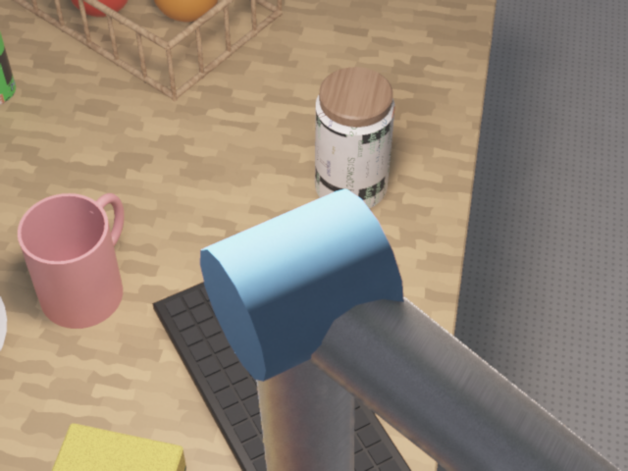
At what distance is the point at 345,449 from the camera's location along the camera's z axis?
56.6cm

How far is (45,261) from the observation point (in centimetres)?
97.5

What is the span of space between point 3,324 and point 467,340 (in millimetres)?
932

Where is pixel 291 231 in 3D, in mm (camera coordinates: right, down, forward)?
(-9, -2, 461)

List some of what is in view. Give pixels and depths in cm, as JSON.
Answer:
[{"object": "mug", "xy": [70, 236], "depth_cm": 107.0}]

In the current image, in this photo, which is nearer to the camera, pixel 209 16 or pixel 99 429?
pixel 99 429

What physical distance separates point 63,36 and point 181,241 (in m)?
0.351

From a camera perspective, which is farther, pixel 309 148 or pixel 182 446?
pixel 309 148

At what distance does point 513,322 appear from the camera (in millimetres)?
1811

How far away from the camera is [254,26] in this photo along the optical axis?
4.272ft

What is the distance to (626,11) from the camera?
90.17 inches

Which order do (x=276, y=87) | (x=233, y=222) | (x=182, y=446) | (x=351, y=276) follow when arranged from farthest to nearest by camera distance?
(x=276, y=87), (x=233, y=222), (x=182, y=446), (x=351, y=276)

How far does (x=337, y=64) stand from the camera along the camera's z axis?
1.287 metres

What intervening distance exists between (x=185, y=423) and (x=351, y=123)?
0.322 meters

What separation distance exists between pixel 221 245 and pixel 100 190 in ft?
2.392

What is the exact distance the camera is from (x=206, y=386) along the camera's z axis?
39.55 inches

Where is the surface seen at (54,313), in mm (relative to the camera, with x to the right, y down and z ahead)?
(-249, 75, 1044)

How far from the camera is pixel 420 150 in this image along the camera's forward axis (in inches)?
47.43
